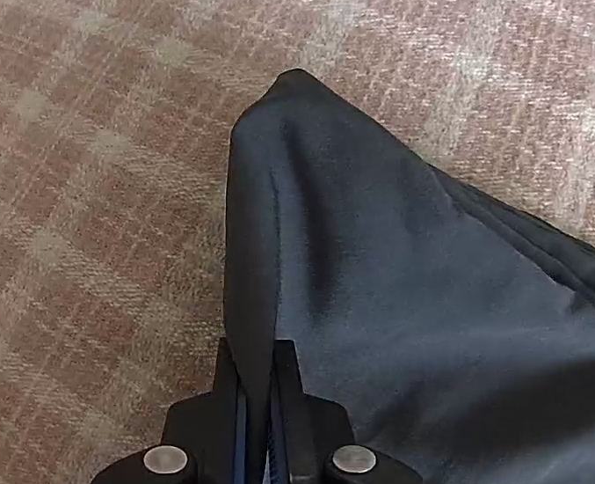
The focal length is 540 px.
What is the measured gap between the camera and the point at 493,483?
0.13 m

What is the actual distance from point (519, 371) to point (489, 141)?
0.07 meters

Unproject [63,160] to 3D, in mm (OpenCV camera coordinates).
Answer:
(-74, -25, 160)

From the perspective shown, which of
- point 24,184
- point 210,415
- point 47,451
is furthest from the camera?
point 24,184

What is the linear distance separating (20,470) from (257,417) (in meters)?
0.09

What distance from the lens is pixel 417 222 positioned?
0.14 m

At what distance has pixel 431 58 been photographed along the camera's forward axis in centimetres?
16.2

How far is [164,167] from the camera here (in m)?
0.16

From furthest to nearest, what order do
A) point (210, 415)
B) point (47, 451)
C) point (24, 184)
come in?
point (24, 184) → point (47, 451) → point (210, 415)

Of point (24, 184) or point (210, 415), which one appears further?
point (24, 184)

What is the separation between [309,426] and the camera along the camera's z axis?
0.296ft

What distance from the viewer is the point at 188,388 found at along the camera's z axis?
0.14m

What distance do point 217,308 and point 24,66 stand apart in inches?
4.50

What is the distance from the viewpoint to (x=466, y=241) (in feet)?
0.47

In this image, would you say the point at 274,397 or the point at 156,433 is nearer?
the point at 274,397

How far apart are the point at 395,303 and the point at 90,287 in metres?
0.09

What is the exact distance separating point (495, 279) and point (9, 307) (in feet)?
0.47

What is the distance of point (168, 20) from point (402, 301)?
120mm

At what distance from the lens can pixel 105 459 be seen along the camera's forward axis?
13.7 centimetres

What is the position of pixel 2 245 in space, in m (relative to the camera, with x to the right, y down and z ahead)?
(-0.094, 0.002, 0.155)

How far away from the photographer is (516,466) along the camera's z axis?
0.13 metres

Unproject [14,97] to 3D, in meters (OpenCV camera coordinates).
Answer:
(-0.100, -0.051, 0.168)

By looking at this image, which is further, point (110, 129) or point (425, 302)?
point (110, 129)
